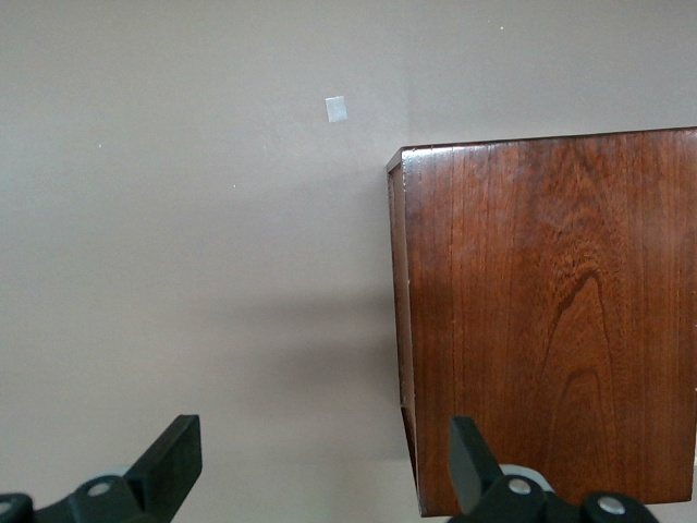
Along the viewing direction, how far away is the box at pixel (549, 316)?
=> 36.6 centimeters.
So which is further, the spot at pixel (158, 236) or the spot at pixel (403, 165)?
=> The spot at pixel (158, 236).
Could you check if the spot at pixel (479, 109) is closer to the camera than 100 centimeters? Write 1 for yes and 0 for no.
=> 1
